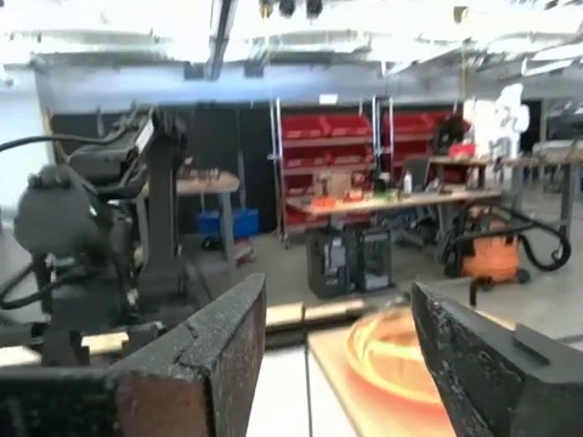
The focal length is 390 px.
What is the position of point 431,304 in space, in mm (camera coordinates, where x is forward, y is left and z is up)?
(90, -32, -20)

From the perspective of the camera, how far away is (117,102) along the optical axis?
4.565 m

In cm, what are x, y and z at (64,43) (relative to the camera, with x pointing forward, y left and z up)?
(418.7, 242.0, 187.4)

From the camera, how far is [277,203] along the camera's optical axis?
416.8 cm

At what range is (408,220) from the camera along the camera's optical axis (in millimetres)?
3740

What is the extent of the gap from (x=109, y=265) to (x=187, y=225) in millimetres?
3255

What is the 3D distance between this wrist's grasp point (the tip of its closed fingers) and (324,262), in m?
2.738

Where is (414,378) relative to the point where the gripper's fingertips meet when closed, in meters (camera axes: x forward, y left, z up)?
(0.196, -0.085, -0.107)

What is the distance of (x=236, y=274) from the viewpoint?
3332mm

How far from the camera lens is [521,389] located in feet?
0.195

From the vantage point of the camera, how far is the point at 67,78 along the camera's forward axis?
14.607 feet

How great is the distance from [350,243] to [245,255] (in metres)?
1.111

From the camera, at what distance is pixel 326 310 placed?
0.757 meters

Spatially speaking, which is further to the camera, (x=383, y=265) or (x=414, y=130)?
(x=414, y=130)

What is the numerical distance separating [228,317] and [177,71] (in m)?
5.065

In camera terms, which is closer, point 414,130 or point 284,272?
point 284,272

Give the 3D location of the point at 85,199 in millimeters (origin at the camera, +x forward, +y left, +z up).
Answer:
(340, 178, 16)

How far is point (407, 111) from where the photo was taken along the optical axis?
4393 mm

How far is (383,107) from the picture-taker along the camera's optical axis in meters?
4.321

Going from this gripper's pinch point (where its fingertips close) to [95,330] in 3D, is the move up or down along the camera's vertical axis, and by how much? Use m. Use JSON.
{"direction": "down", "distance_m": 0.091}

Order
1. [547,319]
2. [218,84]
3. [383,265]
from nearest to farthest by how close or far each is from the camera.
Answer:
[547,319] < [383,265] < [218,84]

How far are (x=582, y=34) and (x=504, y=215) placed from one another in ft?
10.895

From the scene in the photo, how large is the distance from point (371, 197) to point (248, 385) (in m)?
3.189

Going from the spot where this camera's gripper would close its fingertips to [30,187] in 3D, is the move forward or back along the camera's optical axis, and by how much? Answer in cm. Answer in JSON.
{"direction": "forward", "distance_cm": 22.9}

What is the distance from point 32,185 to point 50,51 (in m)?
4.898

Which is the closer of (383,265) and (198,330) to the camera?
(198,330)

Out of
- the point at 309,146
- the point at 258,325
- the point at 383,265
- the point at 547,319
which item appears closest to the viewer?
the point at 258,325
